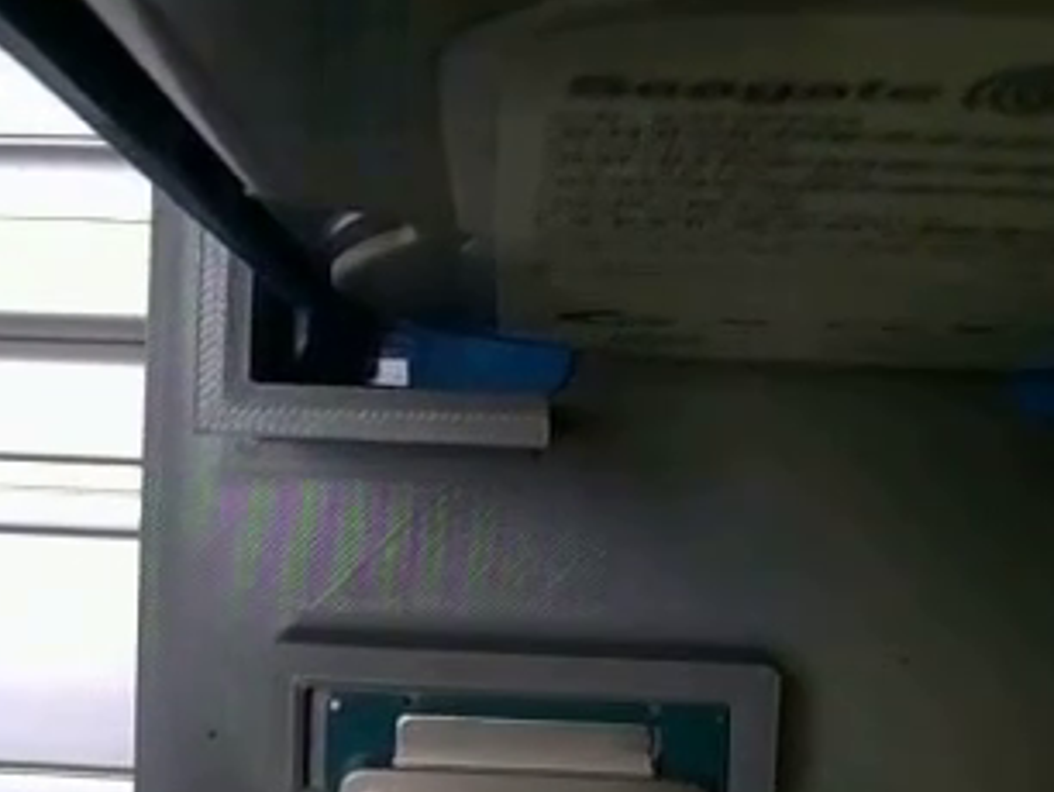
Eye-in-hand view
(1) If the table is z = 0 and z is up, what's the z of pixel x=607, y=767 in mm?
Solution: 16
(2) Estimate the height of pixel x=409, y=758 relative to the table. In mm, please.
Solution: 17
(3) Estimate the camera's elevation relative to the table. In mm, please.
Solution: 162
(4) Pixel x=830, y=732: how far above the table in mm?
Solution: 0
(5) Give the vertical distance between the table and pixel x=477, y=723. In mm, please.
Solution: 15
